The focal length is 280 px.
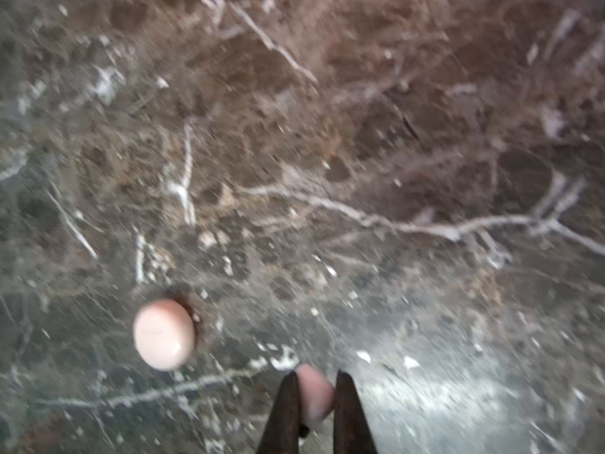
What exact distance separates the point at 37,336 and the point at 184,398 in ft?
0.628

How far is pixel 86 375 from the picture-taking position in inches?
10.89

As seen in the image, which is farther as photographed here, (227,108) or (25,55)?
(25,55)

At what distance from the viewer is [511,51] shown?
14.4 cm

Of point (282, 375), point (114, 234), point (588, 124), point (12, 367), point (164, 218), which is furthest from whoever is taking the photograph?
point (12, 367)

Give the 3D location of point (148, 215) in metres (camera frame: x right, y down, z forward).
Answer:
(-0.128, -0.009, 0.239)

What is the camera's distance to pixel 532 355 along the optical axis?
0.147m

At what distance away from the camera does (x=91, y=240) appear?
0.265 metres

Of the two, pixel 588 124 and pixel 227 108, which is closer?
pixel 588 124

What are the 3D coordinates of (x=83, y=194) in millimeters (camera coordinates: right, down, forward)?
(-201, -28, 266)

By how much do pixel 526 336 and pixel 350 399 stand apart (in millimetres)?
130

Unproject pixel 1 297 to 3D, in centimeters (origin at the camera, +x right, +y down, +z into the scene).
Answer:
(-32.8, 7.1, 32.0)

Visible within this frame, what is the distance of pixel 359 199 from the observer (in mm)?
176

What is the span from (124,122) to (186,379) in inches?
8.15

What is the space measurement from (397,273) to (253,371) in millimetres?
125

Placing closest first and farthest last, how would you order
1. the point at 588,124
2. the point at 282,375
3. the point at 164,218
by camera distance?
the point at 588,124, the point at 282,375, the point at 164,218

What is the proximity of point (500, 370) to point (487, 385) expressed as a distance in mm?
11

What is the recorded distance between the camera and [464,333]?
158mm

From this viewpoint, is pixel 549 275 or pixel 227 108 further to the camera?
pixel 227 108

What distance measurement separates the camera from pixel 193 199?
222 mm

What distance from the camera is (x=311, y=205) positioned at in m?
0.188

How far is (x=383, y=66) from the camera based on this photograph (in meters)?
0.167

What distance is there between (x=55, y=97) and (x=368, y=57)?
0.291 m
